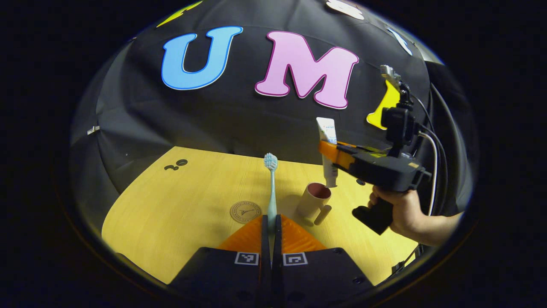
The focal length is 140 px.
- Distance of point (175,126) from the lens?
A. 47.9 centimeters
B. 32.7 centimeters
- A.
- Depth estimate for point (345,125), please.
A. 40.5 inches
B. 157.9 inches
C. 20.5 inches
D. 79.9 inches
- C.
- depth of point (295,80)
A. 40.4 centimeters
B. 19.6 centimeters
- A.
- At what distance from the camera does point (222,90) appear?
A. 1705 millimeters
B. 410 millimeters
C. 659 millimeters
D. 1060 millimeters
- B.
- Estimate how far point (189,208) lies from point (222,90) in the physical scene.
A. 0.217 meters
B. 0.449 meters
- B.
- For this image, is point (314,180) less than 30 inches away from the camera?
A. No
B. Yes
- B.
